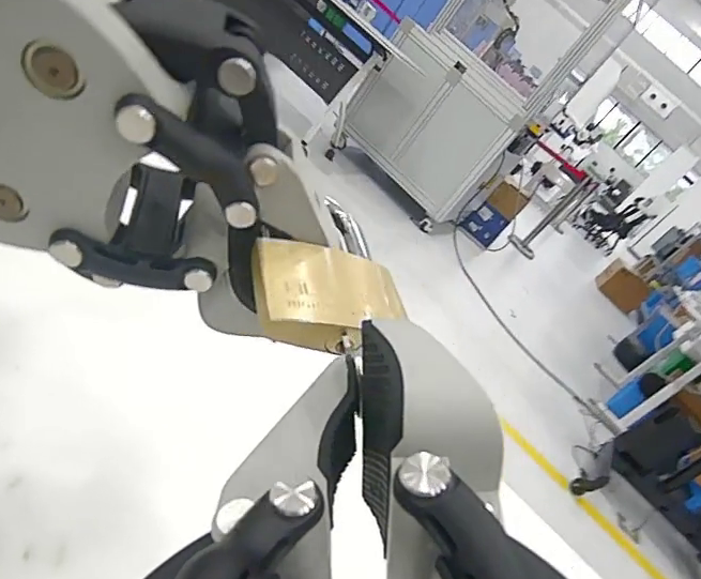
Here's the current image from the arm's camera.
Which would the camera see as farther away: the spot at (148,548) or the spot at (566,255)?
the spot at (566,255)

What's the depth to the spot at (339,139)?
11.4 feet

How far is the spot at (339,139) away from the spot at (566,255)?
13.3 feet

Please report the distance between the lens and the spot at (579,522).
6.3 feet

